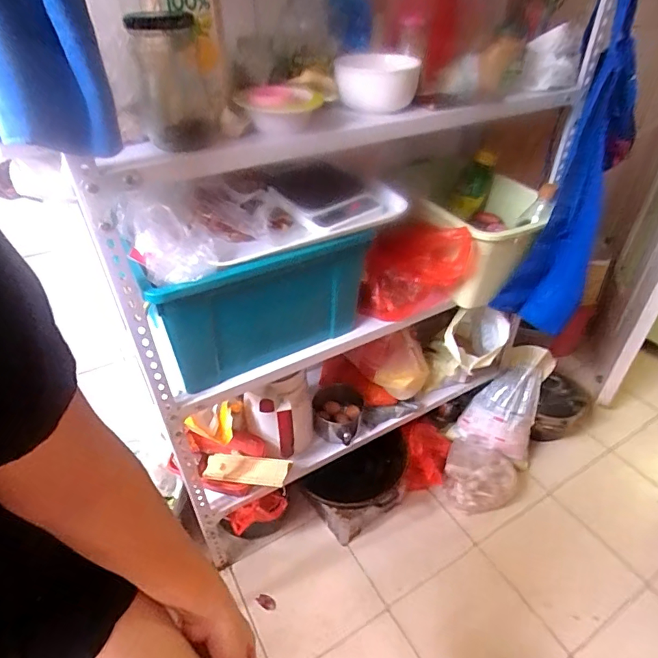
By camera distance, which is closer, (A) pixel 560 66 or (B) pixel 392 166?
(A) pixel 560 66

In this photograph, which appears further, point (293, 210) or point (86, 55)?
point (293, 210)

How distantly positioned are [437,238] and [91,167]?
0.637 m

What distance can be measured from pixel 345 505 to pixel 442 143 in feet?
3.032

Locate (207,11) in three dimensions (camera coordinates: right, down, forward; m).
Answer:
(-0.163, -0.425, 0.611)

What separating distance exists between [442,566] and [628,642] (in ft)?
1.408

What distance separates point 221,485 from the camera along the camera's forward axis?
1.046 metres

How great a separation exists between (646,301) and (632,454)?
19.13 inches

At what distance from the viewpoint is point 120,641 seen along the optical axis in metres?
0.404

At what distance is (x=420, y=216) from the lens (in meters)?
1.043

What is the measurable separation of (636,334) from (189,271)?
4.627 ft

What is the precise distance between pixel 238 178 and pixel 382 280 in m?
0.366

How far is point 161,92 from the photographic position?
2.101 ft

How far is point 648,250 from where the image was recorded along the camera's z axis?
1414 mm

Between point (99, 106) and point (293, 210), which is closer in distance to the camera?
point (99, 106)

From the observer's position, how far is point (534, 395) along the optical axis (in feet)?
4.660

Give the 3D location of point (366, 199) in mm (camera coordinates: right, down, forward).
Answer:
(70, -241, 846)

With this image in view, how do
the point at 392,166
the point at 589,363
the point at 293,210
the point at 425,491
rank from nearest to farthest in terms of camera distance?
the point at 293,210, the point at 392,166, the point at 425,491, the point at 589,363

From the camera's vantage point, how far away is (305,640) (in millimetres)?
1083

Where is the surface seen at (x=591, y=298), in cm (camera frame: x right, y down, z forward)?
(96.8, -11.2, 167.8)

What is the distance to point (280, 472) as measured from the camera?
102.1 centimetres

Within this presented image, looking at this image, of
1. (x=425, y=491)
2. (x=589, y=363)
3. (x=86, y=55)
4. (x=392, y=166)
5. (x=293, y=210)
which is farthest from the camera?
(x=589, y=363)

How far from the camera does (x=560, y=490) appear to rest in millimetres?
1349
